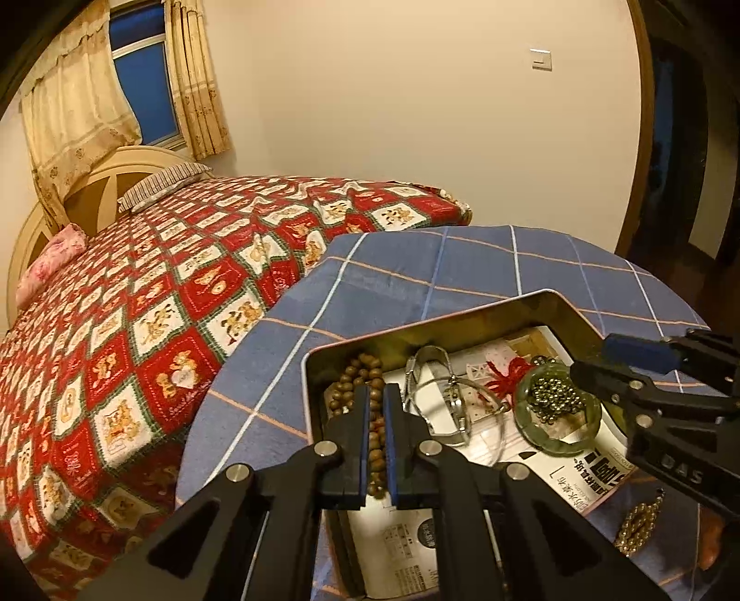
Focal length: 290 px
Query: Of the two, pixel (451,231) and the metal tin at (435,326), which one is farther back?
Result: pixel (451,231)
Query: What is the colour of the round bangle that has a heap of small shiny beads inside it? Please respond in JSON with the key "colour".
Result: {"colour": "green"}
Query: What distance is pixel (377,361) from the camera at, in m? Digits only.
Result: 0.176
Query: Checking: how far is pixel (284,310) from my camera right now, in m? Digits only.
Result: 0.262
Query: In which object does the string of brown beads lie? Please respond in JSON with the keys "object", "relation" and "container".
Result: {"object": "string of brown beads", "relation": "in", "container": "rectangular metal tin"}
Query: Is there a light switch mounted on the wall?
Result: Yes, there is.
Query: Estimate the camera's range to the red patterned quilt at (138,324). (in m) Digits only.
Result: 0.278
